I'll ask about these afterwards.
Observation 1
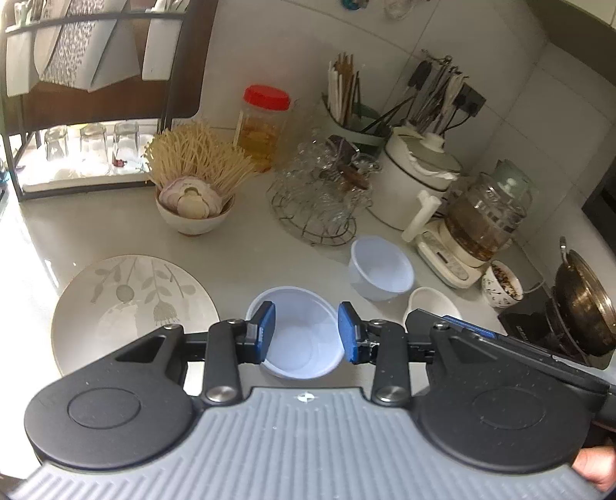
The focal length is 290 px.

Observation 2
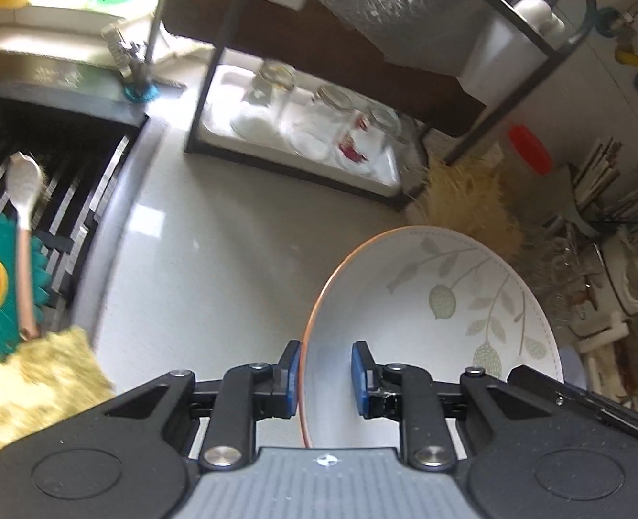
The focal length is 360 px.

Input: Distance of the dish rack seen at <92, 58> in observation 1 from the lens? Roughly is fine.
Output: 25 cm
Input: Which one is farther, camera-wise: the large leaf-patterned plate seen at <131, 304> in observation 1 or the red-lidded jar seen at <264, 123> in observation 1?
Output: The red-lidded jar
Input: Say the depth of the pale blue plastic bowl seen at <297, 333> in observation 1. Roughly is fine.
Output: 37 cm
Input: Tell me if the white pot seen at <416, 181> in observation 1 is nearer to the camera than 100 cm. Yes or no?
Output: Yes
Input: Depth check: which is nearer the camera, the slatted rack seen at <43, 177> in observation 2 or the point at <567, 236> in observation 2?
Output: The slatted rack seen at <43, 177> in observation 2
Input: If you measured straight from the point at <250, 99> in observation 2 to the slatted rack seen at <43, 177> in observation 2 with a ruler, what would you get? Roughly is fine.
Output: 27 cm
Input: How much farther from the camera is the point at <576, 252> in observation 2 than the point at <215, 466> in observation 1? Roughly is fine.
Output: 40 cm
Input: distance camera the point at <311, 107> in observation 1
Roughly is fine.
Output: 60 cm
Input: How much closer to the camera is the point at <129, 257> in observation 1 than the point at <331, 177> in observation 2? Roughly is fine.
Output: 14 cm
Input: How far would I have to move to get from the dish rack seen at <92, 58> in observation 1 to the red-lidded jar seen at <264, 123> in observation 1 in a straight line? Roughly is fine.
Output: 35 cm
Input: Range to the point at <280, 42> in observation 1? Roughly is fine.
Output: 48 cm
